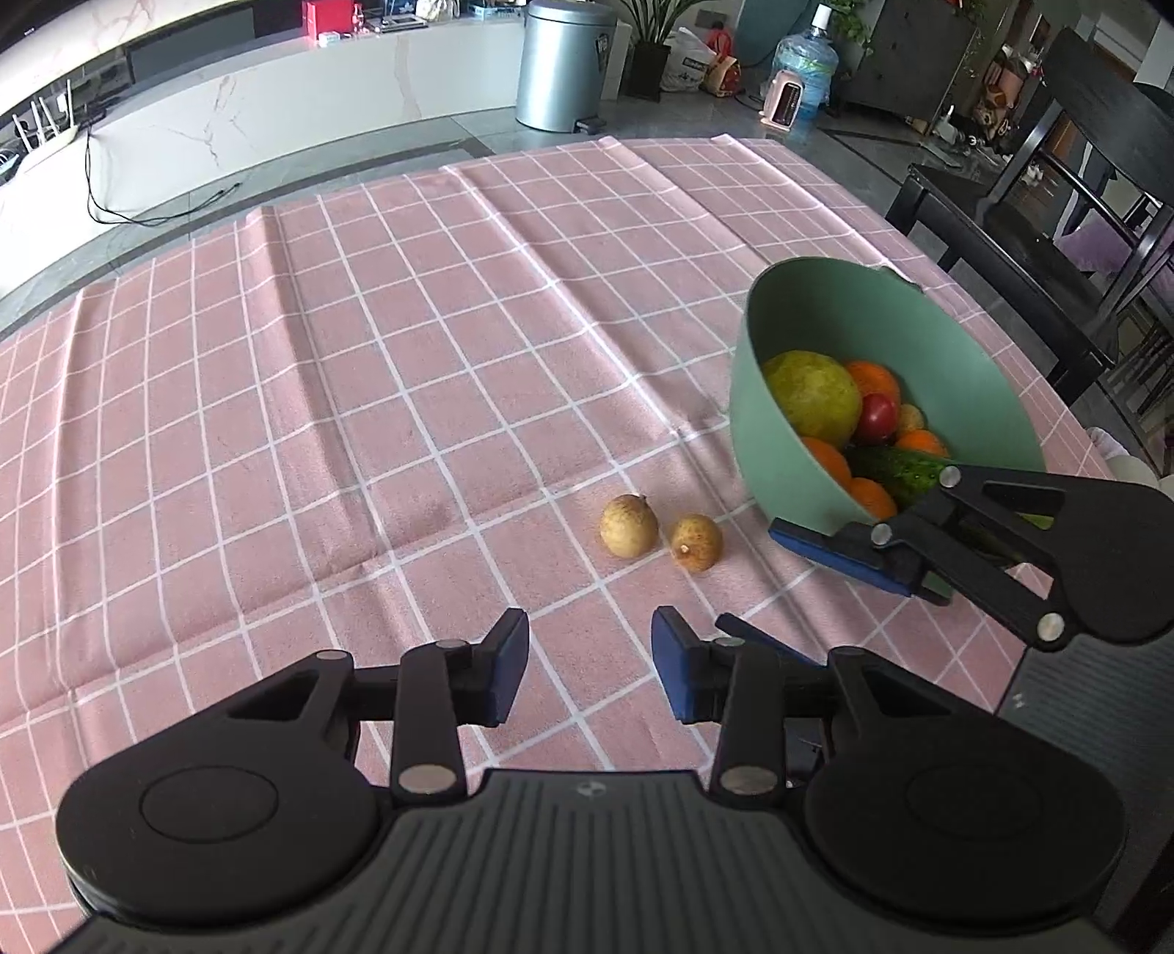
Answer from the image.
If the small brown round fruit seen at (629, 528) tows the red cherry tomato seen at (878, 412) behind it, which way is the pair heading in the image, right or left?
left
If a vertical crop line were drawn between the large green-yellow fruit seen at (813, 389) and the small brown round fruit seen at (629, 528), which side, right or left, should you keep to retain the small brown round fruit seen at (629, 528)?
left
